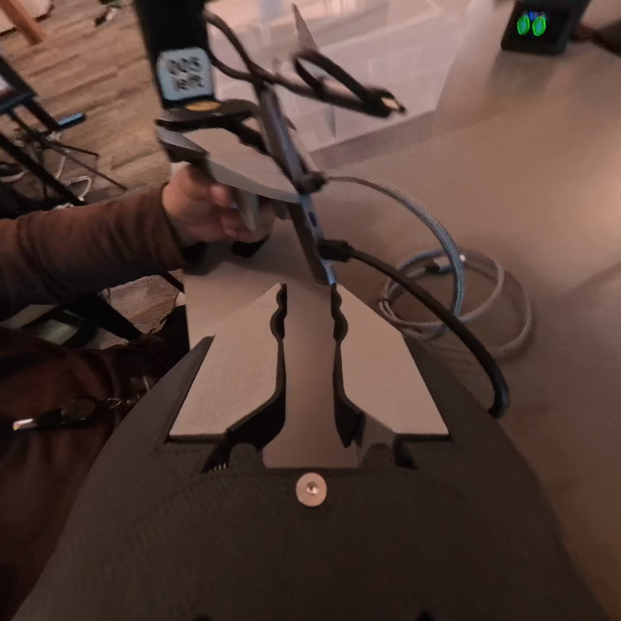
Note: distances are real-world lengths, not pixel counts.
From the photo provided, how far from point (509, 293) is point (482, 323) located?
38mm

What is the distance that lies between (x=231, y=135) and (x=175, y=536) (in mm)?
199

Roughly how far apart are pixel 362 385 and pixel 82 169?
2.68 meters

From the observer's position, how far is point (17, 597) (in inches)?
8.27

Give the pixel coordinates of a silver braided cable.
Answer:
(470, 295)

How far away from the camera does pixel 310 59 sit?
105 millimetres

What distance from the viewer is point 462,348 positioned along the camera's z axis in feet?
0.70

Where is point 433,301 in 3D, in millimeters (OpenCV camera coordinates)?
(56, -4, 118)

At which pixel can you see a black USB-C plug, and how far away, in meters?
[332,250], 0.143 meters

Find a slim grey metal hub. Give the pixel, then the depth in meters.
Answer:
[308, 223], 0.149 meters

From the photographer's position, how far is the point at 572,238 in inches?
9.20

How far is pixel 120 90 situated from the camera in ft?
7.64

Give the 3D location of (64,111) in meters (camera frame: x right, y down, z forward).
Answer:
(-2.229, -1.804, 2.364)

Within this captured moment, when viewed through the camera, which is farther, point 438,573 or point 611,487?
point 611,487

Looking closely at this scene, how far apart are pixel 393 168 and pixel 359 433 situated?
32.2cm

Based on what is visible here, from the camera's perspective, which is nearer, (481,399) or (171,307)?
(481,399)

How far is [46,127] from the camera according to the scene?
7.400ft

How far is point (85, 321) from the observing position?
1.21 metres

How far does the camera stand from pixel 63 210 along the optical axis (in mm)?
308

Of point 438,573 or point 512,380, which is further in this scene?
point 512,380
